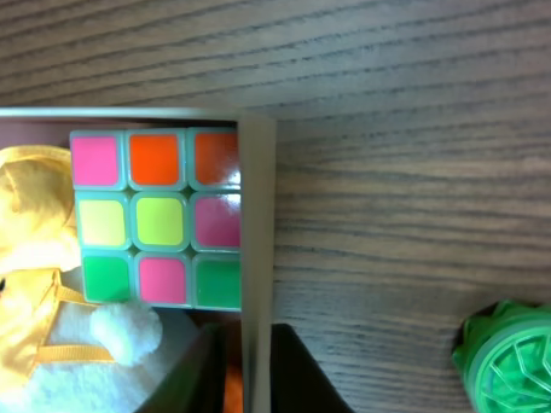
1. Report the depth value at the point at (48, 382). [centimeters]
Around 12.0 cm.
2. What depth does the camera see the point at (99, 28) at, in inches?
Maybe 6.4 in.
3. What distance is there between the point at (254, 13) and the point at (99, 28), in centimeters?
Somewhere around 6.7 cm.
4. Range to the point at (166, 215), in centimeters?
I'd say 11.5 cm.
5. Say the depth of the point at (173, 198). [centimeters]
It's roughly 11.3 cm from the lens.
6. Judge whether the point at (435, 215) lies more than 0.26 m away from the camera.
No.
